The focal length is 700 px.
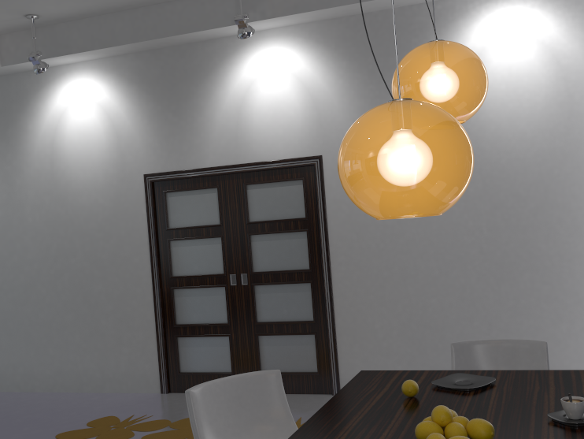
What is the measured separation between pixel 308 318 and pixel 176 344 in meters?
1.32

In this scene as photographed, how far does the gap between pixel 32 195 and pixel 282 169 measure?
2.66 m

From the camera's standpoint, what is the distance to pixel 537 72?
534cm

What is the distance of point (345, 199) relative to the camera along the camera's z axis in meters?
5.91

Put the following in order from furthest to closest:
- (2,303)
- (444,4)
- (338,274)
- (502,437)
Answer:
(2,303)
(338,274)
(444,4)
(502,437)

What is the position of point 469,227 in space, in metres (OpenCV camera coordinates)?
(1.42, 0.06, 5.56)

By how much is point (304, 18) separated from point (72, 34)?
2.20 metres

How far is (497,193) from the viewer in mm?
5479

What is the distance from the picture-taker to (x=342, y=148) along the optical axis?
1802 millimetres

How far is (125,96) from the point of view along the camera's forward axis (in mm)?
6625

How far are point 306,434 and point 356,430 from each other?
0.59 ft

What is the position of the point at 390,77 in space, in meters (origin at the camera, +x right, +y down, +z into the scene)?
(0.82, -1.17, 5.74)

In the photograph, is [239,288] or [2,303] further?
[2,303]

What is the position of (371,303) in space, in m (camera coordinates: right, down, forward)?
(0.67, 0.71, 5.86)

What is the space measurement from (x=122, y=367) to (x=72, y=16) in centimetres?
328

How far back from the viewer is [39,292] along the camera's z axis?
7.04 metres

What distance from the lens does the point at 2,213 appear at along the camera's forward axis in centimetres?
716

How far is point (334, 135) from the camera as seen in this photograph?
5927 mm

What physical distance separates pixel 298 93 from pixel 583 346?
3.08 metres

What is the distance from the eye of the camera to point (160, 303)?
21.5 feet

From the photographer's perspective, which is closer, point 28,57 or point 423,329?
point 423,329

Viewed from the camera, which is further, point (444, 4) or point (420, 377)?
point (444, 4)

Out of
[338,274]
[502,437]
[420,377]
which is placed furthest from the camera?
[338,274]
